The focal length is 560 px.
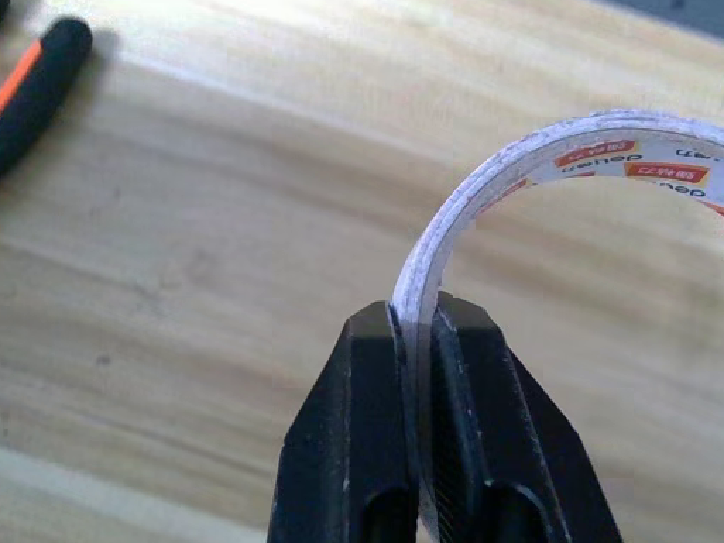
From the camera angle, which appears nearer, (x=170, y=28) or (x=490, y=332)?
(x=490, y=332)

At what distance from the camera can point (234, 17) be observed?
192mm

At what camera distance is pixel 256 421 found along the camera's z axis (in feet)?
0.543

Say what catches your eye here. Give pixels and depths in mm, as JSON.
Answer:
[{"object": "tape", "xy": [647, 344], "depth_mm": 170}]

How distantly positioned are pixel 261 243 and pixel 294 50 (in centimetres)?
6.9

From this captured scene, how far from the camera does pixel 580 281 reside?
0.569 feet

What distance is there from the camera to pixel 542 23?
0.200 metres

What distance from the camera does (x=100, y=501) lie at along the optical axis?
0.157m

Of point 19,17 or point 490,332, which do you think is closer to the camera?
point 490,332

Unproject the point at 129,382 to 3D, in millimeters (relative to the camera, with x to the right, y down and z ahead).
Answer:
(-71, 34, 165)

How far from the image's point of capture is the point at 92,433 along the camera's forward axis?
0.161m

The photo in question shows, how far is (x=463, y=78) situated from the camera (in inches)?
7.55

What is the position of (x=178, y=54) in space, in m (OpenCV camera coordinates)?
(-0.064, -0.075, 0.188)

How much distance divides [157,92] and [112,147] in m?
0.024

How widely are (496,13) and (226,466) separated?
18.1 cm

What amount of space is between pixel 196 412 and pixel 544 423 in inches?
4.89

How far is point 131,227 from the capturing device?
0.175 metres

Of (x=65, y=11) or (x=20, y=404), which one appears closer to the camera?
(x=20, y=404)
